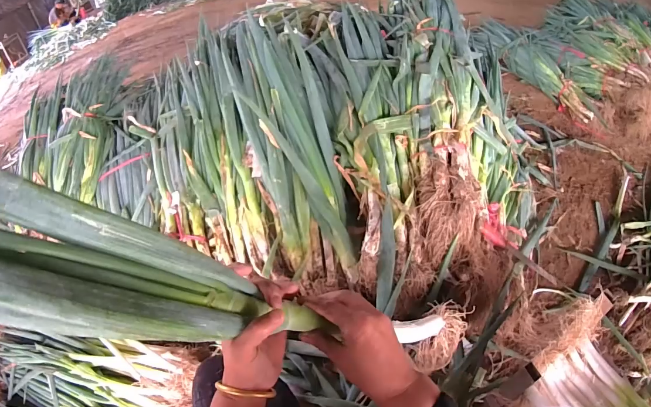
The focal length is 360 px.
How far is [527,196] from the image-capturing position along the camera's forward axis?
1.13 meters

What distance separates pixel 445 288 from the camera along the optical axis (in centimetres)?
82.6

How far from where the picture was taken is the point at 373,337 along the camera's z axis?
1.052 feet

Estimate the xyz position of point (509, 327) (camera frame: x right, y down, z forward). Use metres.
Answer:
(0.538, 0.347, 0.893)

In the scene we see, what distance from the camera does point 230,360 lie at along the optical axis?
12.25 inches

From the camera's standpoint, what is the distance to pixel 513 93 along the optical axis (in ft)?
5.53

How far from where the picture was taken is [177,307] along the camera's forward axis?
28.5cm

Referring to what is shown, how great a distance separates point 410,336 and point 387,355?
0.14 meters

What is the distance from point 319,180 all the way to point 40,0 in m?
8.35

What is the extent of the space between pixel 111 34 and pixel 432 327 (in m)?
5.72

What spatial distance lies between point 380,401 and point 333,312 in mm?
103

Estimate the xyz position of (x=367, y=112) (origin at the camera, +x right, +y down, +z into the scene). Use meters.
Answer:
(0.112, -0.235, 0.916)

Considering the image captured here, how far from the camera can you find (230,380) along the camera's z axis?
1.050 feet

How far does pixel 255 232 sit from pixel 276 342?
0.58m

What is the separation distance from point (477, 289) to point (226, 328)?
0.67m

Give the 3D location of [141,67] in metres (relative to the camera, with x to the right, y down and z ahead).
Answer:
(-1.619, -1.248, 2.774)

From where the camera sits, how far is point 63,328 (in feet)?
0.73

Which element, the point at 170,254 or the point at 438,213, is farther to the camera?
the point at 438,213

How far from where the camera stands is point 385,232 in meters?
0.81
